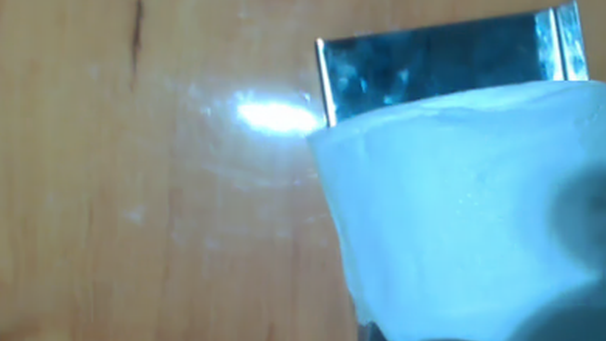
Q: From the camera, how far is the spot at pixel <250, 36> in centimetres? Round it. Spell it out.
A: Twenty-nine centimetres.
Q: Distance of the spot at pixel <101, 160> from the lens in centimetres? Round it. Spell it out.
A: Thirty centimetres.
Q: How far away from the viewer does the spot at pixel <233, 281> sit in centimetres? Round it. Spell it out.
A: Twenty-nine centimetres.
Q: What's the range from the camera to the spot at pixel <448, 73> in centimetres? Round it. Spell it out.
A: Twenty-seven centimetres.
Q: What's the distance from my viewpoint to the spot at pixel <444, 293> in centimetres? Round it. Spell it out.
A: Nineteen centimetres.
Q: What's the distance between the spot at pixel <448, 73> and the spot at pixel <233, 281> in centimetres? Round it. Spell it out.
A: Twelve centimetres.
Q: Distance from camera: which is greater, the spot at pixel <549, 179> or the spot at pixel <192, 8>?
A: The spot at pixel <192, 8>.
Q: Could you work out the distance between the spot at pixel <101, 160> and the spot at pixel <192, 8> in centimetres? Round it. Spell it out.
A: Seven centimetres.
